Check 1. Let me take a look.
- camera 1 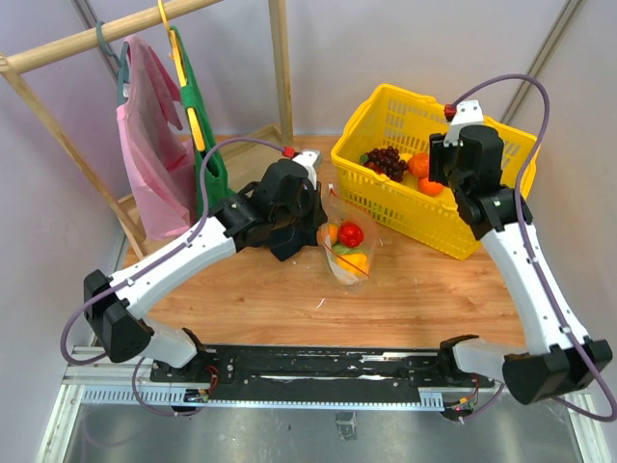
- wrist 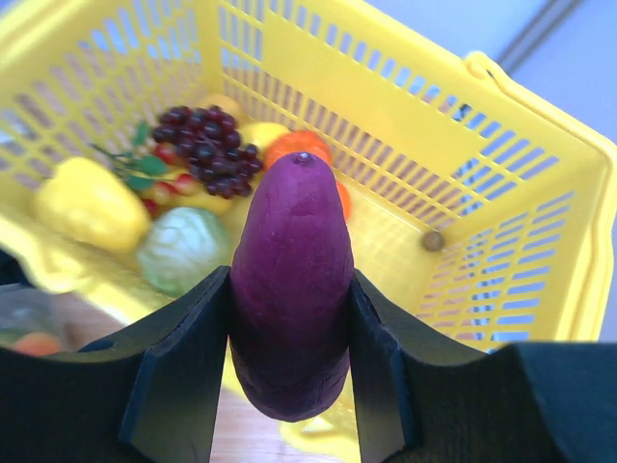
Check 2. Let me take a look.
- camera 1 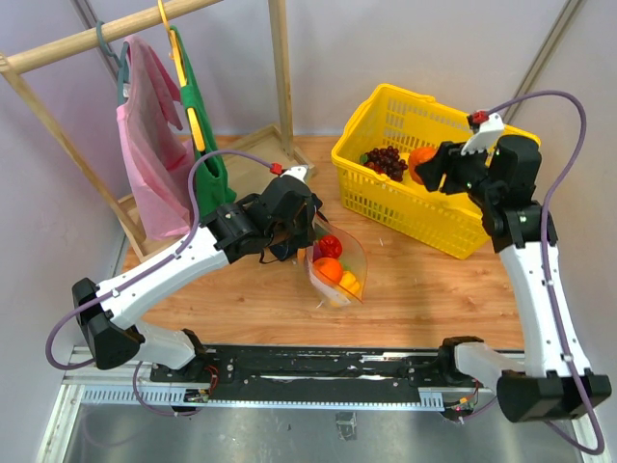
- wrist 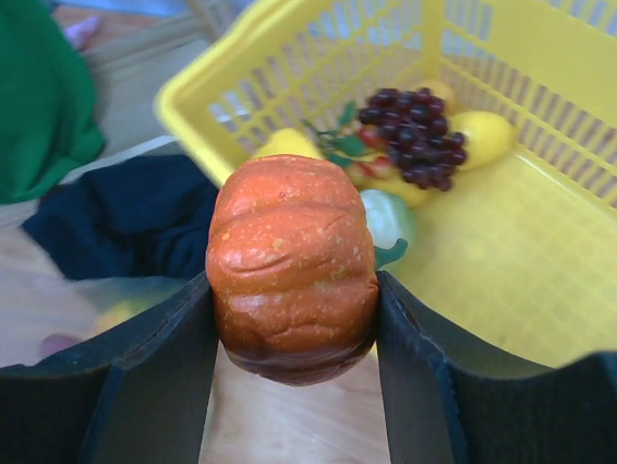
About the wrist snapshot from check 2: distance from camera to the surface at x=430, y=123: 421 mm
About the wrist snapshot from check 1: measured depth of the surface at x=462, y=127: 364 mm
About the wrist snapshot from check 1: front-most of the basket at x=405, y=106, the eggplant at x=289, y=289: the eggplant
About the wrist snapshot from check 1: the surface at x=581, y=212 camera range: 303 mm
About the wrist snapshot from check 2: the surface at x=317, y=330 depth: 113 mm
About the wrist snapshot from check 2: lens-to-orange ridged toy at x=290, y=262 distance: 111 mm
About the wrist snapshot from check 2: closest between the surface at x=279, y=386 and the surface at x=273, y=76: the surface at x=273, y=76
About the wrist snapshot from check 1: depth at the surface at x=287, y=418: 141 mm
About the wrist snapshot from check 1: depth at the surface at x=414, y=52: 329 mm
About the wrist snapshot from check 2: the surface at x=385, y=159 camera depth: 435 mm
